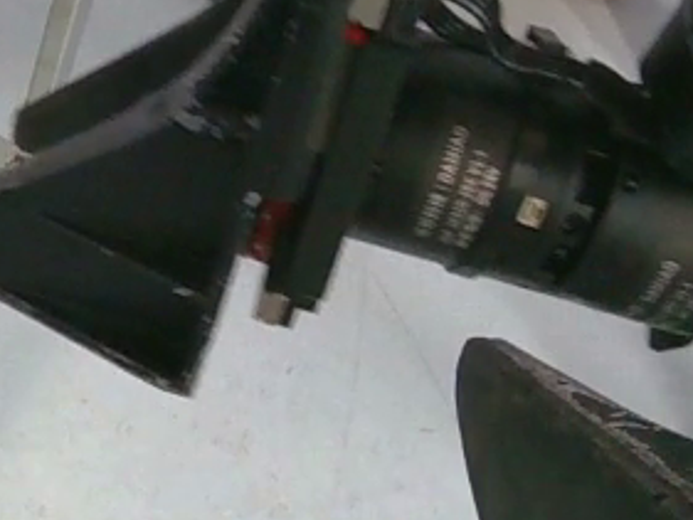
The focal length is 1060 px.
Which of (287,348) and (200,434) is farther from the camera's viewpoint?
(287,348)

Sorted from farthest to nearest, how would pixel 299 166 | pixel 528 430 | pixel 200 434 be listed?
1. pixel 200 434
2. pixel 299 166
3. pixel 528 430

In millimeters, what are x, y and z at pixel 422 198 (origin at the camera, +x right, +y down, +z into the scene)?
(17, -15, 258)

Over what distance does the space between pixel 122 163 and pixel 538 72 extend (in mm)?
103

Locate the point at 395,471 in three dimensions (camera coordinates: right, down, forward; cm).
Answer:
(2.2, 10.3, 53.1)

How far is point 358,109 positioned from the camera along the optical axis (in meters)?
0.239

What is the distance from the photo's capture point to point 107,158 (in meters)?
0.223

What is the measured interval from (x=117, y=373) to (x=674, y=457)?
40.9cm

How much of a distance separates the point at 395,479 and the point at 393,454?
1.3 centimetres

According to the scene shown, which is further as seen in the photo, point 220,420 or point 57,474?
point 220,420

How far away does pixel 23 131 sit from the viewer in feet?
1.061

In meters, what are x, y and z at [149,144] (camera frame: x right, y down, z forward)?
(-0.042, -0.024, 0.220)

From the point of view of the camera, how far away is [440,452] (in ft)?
1.796

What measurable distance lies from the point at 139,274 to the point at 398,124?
0.229 ft

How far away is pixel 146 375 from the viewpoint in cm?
23.8

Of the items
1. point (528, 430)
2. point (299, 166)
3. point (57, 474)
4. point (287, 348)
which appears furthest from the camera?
point (287, 348)

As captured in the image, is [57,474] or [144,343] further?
[57,474]

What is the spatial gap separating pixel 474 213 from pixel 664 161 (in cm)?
4.3

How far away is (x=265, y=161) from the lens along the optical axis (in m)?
0.213

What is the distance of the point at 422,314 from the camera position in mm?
585

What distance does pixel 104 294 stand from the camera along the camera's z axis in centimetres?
23.7

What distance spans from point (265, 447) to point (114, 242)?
29.1 centimetres

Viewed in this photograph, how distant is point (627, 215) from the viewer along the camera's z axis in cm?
25.9
